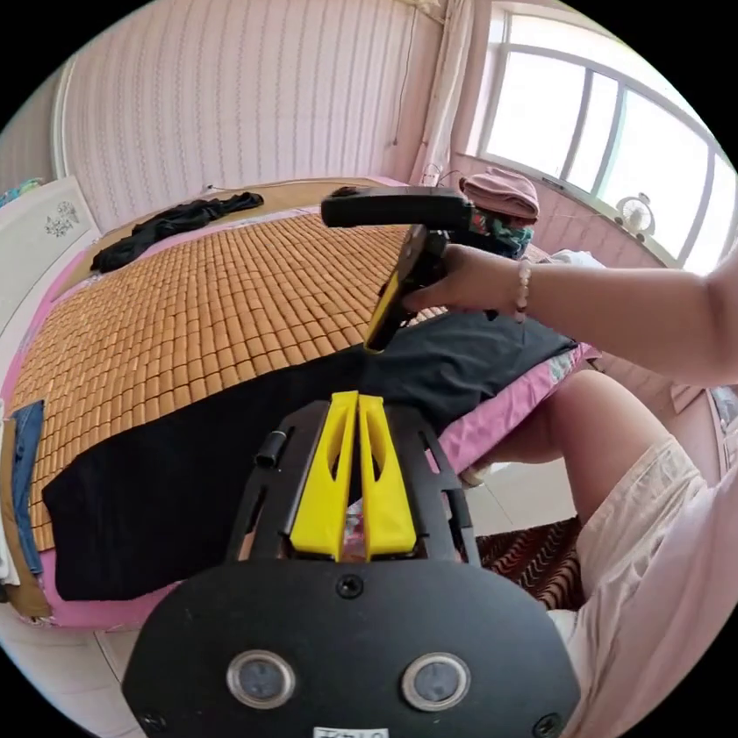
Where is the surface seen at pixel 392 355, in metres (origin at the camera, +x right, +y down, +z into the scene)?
(0.039, -0.022, 0.409)

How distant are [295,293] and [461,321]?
359 mm

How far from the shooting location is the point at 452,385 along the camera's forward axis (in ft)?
1.246

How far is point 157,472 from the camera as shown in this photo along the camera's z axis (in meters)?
0.227

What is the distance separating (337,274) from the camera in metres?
0.591

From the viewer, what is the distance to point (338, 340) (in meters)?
0.423

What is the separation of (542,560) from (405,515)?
0.464 m

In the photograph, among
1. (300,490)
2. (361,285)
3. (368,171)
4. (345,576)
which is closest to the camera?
(345,576)

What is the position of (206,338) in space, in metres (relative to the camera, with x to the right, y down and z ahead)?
(-0.295, -0.061, 0.395)

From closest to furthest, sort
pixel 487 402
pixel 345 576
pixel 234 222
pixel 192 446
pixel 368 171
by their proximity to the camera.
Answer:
pixel 345 576
pixel 192 446
pixel 487 402
pixel 234 222
pixel 368 171

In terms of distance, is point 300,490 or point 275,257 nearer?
point 300,490

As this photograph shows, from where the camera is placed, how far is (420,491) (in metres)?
0.072

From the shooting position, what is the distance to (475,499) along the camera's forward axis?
31.74 inches

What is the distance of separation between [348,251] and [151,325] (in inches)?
21.80

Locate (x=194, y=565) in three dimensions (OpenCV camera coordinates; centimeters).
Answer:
(-19.2, 21.1, 17.4)

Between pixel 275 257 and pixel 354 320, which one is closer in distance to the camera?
pixel 354 320

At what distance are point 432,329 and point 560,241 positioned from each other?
1846 mm

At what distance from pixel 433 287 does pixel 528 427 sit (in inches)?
20.55

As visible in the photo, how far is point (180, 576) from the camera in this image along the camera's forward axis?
0.160 meters

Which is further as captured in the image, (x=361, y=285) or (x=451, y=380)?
(x=361, y=285)

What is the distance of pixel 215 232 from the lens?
2.532ft

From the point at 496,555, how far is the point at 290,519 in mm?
595

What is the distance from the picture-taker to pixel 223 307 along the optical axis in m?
0.458
